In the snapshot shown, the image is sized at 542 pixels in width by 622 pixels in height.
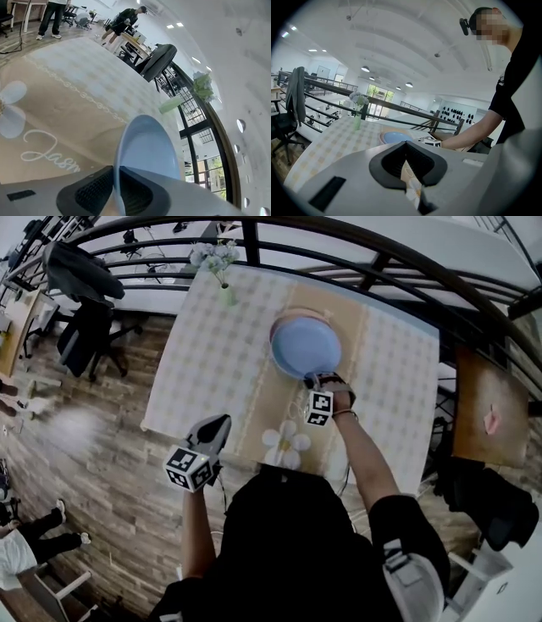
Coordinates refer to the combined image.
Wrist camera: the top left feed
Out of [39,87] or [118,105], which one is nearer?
[39,87]

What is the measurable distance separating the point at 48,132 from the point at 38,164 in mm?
59

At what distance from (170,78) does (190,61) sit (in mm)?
1679

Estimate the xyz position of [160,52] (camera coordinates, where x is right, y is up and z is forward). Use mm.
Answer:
(353, 745, 1129)

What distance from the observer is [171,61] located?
1.379 m

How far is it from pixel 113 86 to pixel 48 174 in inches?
12.12

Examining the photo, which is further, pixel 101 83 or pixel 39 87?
pixel 101 83

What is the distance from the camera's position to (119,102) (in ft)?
0.948

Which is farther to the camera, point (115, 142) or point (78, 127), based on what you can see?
point (115, 142)

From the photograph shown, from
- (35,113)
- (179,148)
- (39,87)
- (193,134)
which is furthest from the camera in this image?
(193,134)

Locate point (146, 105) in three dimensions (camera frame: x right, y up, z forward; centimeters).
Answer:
(5.1, 1.1, 41.5)

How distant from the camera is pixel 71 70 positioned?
0.714ft

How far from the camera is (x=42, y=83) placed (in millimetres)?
137

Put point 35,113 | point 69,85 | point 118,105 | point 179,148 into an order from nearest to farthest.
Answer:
point 35,113 < point 69,85 < point 118,105 < point 179,148

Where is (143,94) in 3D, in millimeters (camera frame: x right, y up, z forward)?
(42, 69, 461)

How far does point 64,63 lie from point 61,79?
74 mm

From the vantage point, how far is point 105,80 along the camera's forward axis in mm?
303

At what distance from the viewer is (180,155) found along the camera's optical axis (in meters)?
0.421

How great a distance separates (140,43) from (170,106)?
2.411 metres

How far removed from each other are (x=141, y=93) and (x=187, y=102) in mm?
4826

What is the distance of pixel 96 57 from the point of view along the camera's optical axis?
359mm

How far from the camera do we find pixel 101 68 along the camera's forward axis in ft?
1.091

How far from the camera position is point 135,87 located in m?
0.445
